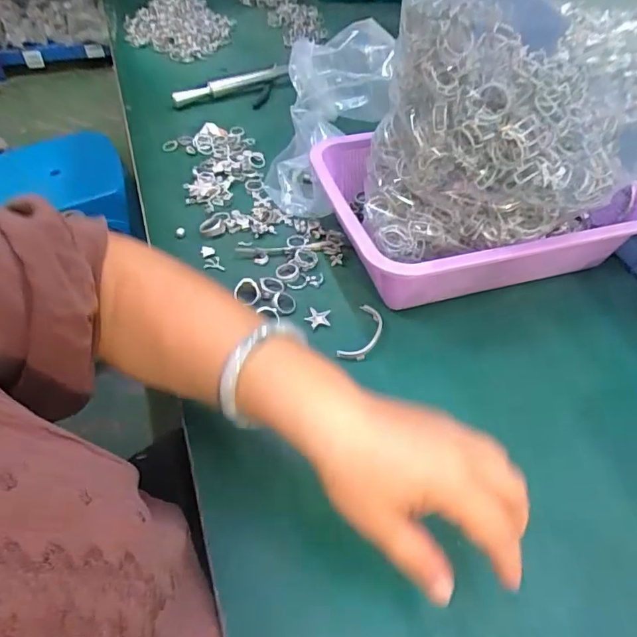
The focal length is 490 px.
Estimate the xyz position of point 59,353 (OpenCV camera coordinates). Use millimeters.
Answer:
(-145, 20, 272)

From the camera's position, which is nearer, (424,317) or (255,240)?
(424,317)

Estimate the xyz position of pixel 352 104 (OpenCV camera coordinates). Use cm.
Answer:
(4.4, -28.3, 64.3)

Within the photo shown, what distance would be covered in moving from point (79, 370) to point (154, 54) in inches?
29.40

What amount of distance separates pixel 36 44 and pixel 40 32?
6.0 centimetres

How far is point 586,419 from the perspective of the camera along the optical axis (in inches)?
15.41

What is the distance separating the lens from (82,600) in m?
0.186

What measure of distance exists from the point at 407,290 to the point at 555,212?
0.132 meters

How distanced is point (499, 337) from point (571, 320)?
80 mm

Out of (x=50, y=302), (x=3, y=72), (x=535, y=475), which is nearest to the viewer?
(x=50, y=302)

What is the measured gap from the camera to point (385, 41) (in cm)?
65.9

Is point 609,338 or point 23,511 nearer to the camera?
point 23,511

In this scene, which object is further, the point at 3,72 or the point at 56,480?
the point at 3,72

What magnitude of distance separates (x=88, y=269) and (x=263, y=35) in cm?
79.6

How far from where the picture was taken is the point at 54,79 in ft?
7.110

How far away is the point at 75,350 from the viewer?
0.277 metres

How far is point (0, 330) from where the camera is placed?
25.0 cm

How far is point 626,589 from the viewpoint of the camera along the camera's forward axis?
0.999 feet

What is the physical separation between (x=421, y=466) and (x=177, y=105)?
646 mm

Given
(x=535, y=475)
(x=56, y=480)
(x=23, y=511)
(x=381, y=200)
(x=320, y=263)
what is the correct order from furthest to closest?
(x=320, y=263) > (x=381, y=200) > (x=535, y=475) > (x=56, y=480) > (x=23, y=511)

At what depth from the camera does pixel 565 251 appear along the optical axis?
431mm

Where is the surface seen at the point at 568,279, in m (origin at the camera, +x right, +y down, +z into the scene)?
(0.254, -0.040, 0.494)

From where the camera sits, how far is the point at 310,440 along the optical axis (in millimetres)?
253
